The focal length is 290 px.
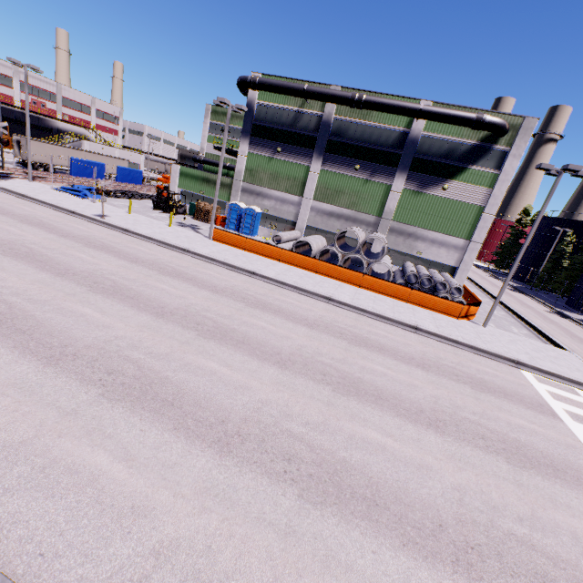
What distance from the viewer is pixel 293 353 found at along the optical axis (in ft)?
34.9

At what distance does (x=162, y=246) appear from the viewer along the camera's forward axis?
19.4 meters

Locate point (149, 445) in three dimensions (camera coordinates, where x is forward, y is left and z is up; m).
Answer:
(5.90, 2.87, -3.12)

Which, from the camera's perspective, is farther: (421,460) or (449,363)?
(449,363)

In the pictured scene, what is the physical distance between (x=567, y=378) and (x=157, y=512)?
726 inches

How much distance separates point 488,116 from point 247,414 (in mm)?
27576

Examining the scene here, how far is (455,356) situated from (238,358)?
10.7 metres

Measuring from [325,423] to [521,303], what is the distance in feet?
117

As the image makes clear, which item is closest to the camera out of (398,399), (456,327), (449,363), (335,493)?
(335,493)

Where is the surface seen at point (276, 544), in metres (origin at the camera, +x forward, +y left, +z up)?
(4.81, 0.25, -4.17)

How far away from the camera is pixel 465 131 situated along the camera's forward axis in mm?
24328

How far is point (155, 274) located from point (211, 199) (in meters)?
21.0

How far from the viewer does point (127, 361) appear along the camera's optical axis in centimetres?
809

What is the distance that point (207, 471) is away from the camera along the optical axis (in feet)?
18.7

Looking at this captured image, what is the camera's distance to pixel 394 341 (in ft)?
46.0

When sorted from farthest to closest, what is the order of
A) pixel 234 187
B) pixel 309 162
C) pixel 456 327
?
1. pixel 234 187
2. pixel 309 162
3. pixel 456 327

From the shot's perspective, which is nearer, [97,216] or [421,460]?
[421,460]

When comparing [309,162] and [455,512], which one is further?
[309,162]

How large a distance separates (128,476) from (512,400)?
13068 millimetres

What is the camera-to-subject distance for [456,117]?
75.2 ft

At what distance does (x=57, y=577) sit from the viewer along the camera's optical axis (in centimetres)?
384

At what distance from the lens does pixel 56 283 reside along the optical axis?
1126 cm

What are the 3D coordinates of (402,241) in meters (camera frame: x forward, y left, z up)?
(27.84, -10.57, 4.74)
